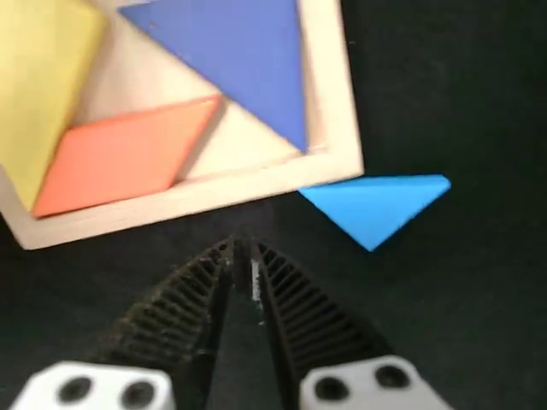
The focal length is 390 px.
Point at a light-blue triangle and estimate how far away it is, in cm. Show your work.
Location: (376, 203)
Opposite edges: (373, 178), (384, 241)
Size in the image = sqrt((384 - 373)^2 + (241 - 178)^2) = 64 px
True size: about 2.3 cm
Depth = focal length * true size / size in the image = 390 * 2.3 / 64 = 14.0 cm
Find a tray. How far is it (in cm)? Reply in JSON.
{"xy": [329, 85], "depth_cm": 11.6}
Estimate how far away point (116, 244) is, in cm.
14.5
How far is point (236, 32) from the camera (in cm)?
11.0
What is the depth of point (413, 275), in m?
0.15
